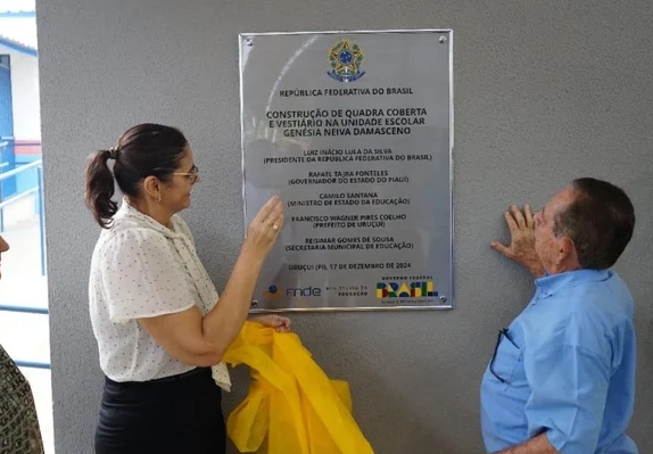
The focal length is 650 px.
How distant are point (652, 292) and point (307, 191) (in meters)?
1.19

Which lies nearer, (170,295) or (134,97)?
(170,295)

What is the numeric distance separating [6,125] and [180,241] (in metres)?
13.2

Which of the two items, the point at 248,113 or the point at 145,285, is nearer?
the point at 145,285

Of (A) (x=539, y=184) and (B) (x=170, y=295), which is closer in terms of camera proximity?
(B) (x=170, y=295)

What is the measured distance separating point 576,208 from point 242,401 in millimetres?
1222

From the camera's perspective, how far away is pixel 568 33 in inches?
80.0

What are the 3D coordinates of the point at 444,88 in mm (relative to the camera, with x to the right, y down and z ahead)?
(372, -438, 2041)

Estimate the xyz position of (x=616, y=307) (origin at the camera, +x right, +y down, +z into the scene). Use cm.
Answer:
(66, 18, 148)

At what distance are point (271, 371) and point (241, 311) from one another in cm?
36

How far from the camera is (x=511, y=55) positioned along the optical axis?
6.69 feet

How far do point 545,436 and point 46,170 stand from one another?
1674 millimetres

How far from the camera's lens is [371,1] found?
2.01 m

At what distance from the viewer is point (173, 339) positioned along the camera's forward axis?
1.57 m

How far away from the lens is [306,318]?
215 cm

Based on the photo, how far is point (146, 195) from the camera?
168 centimetres

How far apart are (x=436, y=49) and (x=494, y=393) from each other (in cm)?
105

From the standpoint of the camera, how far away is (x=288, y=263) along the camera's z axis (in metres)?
2.11

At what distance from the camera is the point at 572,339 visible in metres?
1.41

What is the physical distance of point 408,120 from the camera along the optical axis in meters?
2.05

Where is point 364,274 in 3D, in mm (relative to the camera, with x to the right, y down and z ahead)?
(124, 156, 2112)
